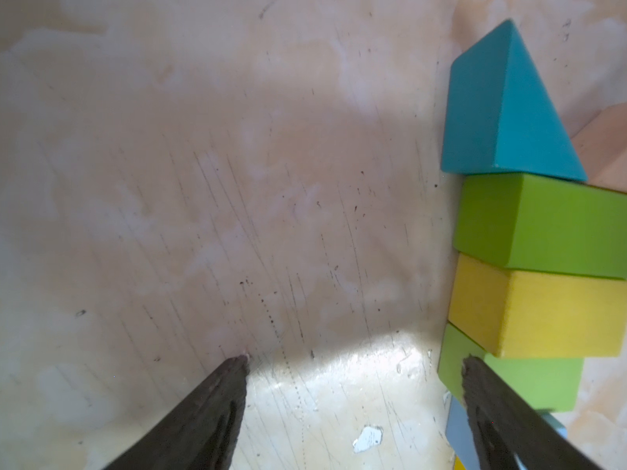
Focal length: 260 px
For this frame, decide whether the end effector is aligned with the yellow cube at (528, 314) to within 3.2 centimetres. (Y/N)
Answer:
N.
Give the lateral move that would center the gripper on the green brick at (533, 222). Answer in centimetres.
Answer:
6.0 centimetres right.
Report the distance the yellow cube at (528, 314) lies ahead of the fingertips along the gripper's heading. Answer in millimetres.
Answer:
5 millimetres from the fingertips.
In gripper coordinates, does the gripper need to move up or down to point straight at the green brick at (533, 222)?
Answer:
The gripper should go up.
